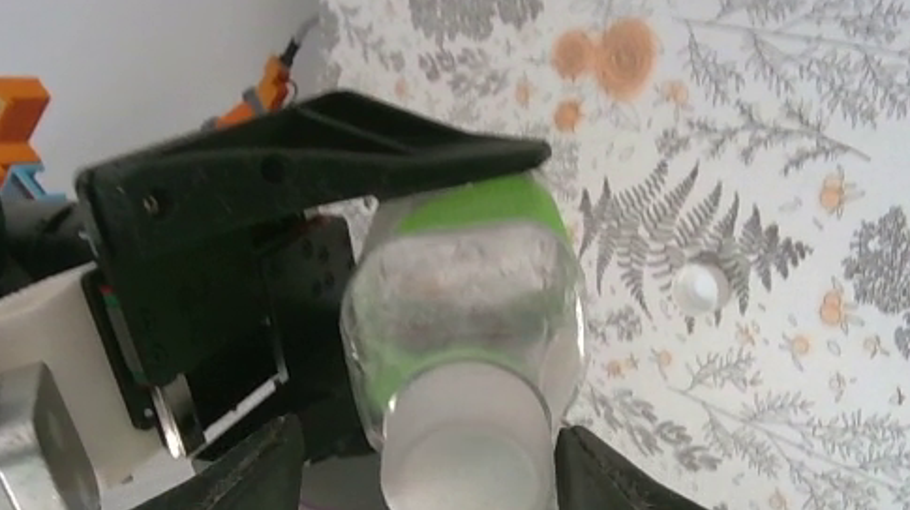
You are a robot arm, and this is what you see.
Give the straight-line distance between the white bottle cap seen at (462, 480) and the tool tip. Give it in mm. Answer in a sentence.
From the fingertips, the distance to the white bottle cap seen at (462, 480) comes to 19 millimetres.

